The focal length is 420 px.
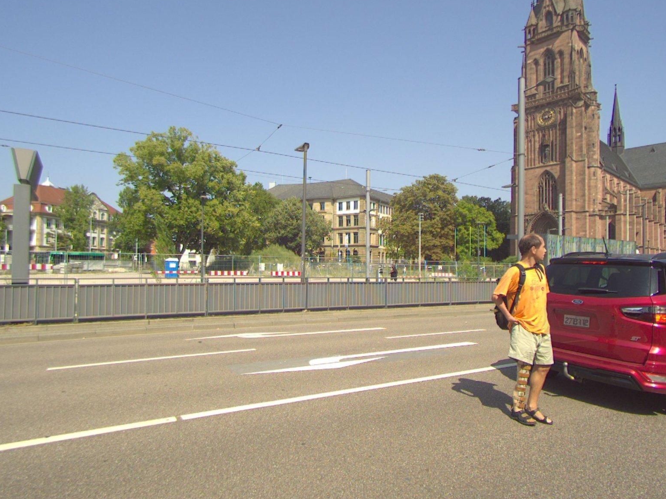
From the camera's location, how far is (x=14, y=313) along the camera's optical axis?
846 centimetres

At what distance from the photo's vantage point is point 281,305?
11.6 metres

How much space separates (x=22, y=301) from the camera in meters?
8.52

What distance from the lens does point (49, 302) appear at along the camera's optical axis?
28.9 ft

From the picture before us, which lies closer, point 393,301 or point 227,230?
point 393,301

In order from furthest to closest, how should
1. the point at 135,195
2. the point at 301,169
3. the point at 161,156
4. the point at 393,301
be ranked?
the point at 135,195, the point at 161,156, the point at 393,301, the point at 301,169

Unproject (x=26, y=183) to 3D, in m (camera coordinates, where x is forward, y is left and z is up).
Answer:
(8.82, 6.51, 1.35)

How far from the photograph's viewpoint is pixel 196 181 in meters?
61.8

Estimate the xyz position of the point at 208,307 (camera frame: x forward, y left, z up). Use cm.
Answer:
(1050, 310, -140)

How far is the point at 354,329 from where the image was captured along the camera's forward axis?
31.6 ft

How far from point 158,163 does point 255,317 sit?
5423 centimetres

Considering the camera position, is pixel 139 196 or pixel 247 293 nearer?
pixel 247 293

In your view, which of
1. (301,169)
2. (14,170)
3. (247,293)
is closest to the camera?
(14,170)

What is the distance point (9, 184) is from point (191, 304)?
4465 mm

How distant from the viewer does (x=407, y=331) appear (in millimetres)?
9401

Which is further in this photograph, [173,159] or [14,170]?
[173,159]

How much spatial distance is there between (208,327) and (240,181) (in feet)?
205

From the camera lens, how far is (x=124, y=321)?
9.45 m

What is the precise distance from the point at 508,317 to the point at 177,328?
7.49m

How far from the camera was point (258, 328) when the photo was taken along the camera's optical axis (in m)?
9.55

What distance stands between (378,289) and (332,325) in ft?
11.8

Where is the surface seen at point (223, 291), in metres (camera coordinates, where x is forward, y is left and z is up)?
(10.69, 2.79, -1.02)

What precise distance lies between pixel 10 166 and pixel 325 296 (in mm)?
8092
